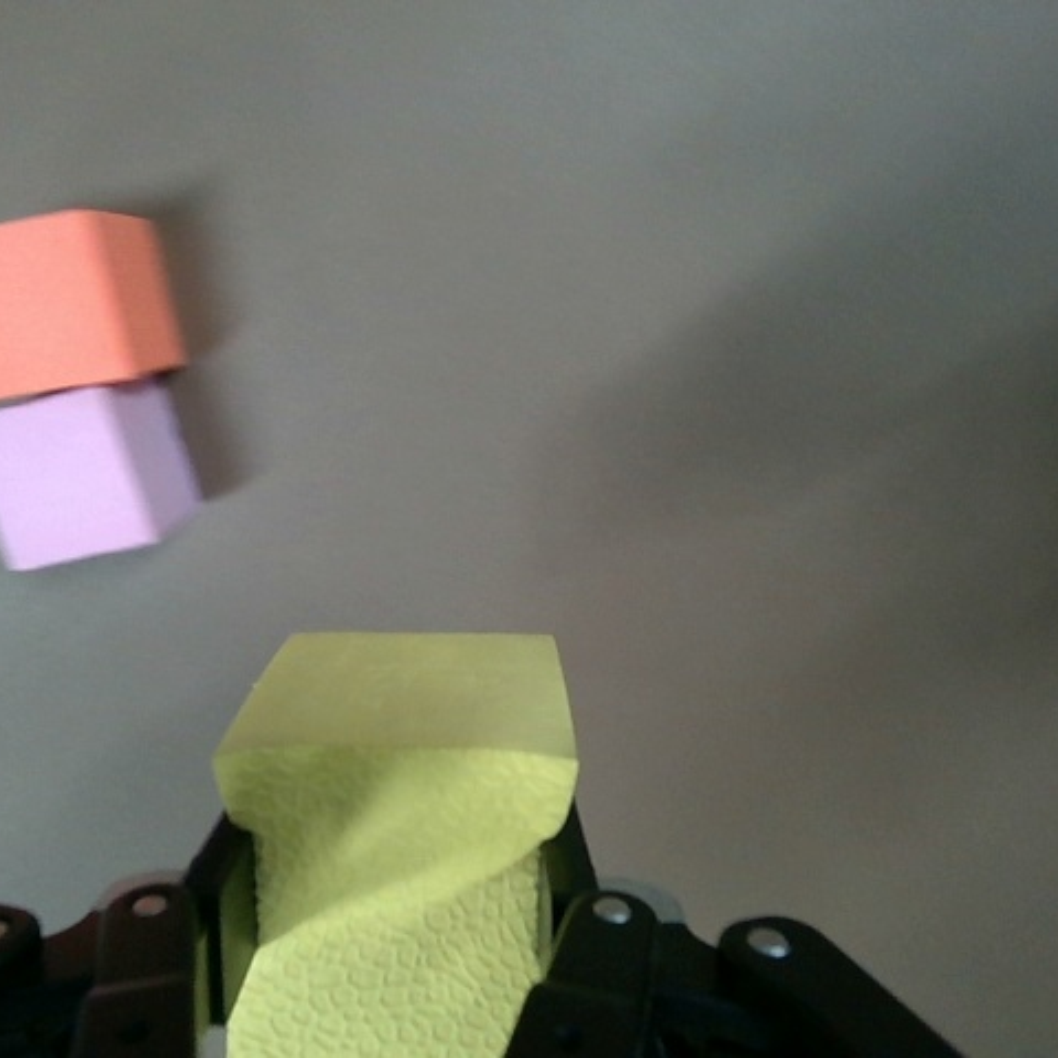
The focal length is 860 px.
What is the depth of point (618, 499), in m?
0.382
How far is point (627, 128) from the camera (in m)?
0.338
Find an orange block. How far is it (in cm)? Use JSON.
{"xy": [56, 298], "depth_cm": 30.3}
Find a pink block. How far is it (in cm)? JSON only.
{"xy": [80, 472], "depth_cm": 32.2}
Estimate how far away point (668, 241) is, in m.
0.350
